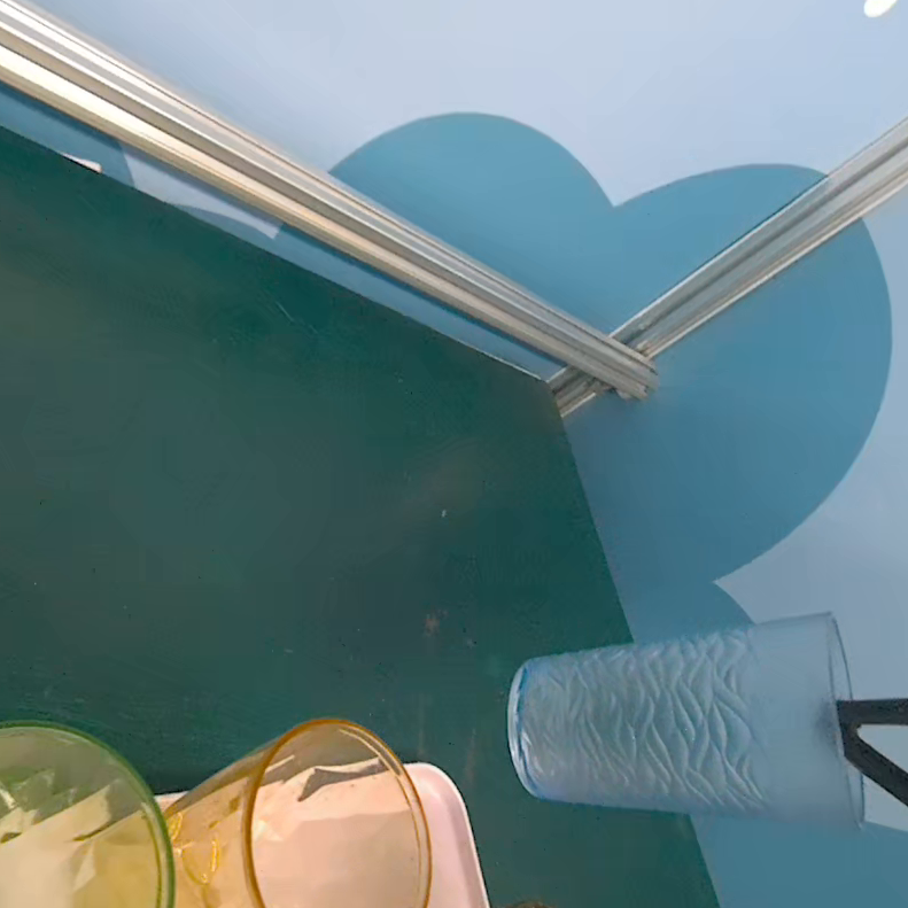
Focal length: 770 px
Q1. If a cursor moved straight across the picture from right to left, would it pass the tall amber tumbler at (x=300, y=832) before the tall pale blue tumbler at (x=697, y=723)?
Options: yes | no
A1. no

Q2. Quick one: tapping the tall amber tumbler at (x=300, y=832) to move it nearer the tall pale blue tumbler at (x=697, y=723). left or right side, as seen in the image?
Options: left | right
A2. left

